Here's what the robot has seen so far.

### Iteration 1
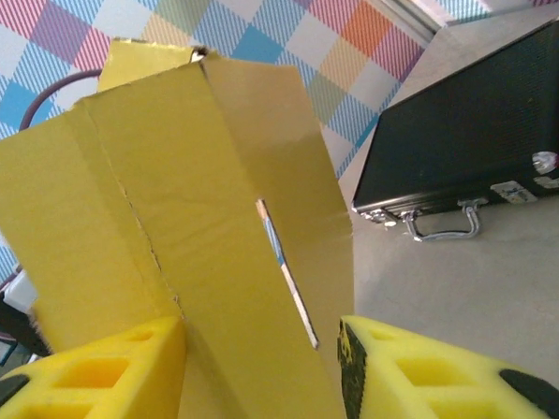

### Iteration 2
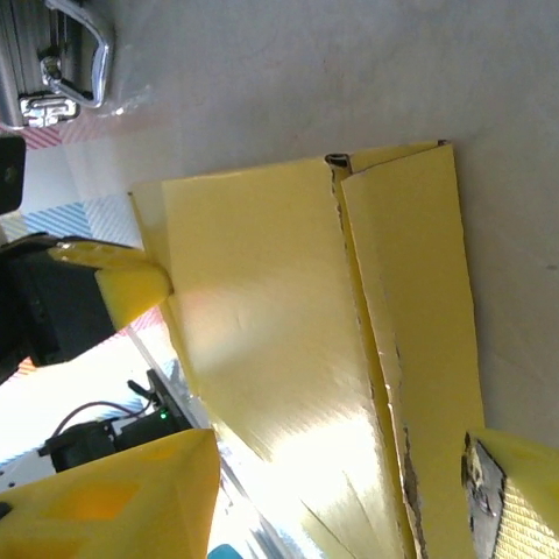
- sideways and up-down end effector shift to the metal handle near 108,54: 14.2 cm left, then 7.5 cm up
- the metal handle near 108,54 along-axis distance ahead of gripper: 24.6 cm
